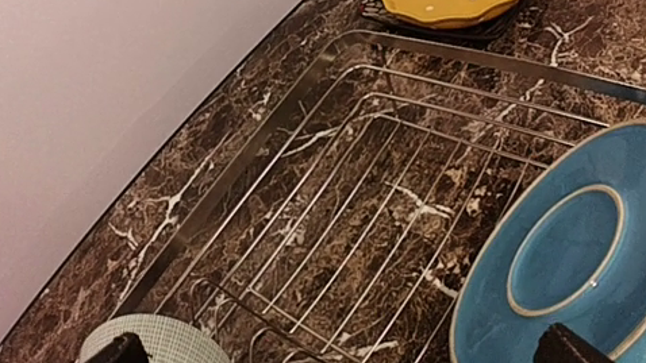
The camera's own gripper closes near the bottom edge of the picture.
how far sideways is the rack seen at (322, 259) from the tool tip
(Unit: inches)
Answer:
0.5 in left
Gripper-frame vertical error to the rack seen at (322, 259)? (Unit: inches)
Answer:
6.8 in down
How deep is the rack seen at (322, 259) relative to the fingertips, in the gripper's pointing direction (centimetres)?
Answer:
roughly 23.0 cm
